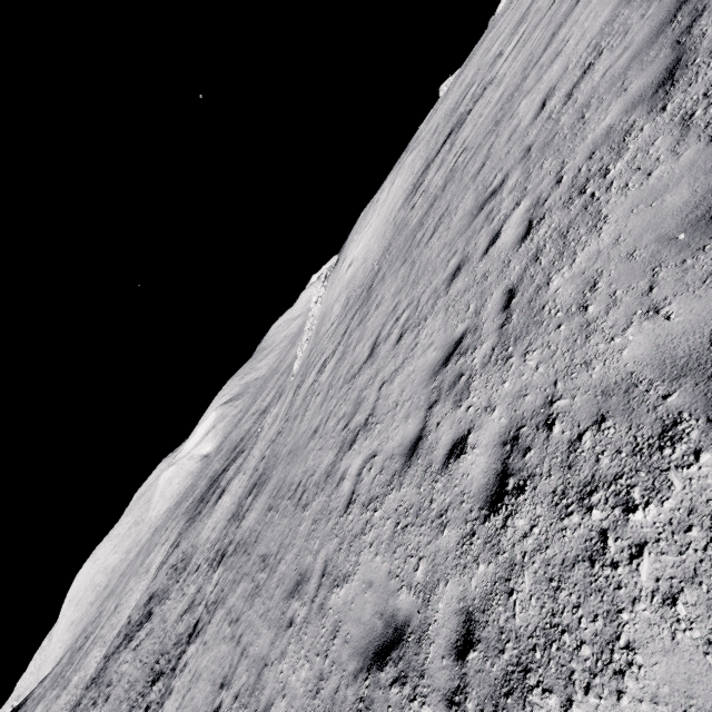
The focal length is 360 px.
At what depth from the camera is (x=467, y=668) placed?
3078 mm

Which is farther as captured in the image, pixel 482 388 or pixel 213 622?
pixel 213 622

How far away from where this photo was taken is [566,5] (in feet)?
33.4

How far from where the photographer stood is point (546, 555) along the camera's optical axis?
2902 mm

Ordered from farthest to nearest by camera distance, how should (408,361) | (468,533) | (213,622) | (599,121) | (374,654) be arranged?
(213,622) > (408,361) > (599,121) > (374,654) > (468,533)

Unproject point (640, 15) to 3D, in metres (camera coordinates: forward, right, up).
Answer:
(5.78, 4.61, 5.53)

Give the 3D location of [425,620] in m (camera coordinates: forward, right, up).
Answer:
(3.79, 0.74, -2.81)

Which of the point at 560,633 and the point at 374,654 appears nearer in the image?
the point at 560,633

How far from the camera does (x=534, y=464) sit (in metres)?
3.44

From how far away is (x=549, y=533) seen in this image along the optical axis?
2.97m

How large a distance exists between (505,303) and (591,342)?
1.92 meters

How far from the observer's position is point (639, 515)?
2.43 m

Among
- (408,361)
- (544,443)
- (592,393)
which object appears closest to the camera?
(592,393)

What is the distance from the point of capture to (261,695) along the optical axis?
6.62 meters

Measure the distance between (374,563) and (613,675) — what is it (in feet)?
11.5

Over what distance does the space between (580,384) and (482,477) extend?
57.3 inches

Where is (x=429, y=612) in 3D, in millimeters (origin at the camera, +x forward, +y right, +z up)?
(3783, 786, -2725)

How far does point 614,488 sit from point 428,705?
2.61 metres

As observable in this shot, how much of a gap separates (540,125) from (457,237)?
268 cm

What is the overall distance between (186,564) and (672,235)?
40.6m

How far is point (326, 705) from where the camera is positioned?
4.67m

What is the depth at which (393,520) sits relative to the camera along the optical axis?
210 inches
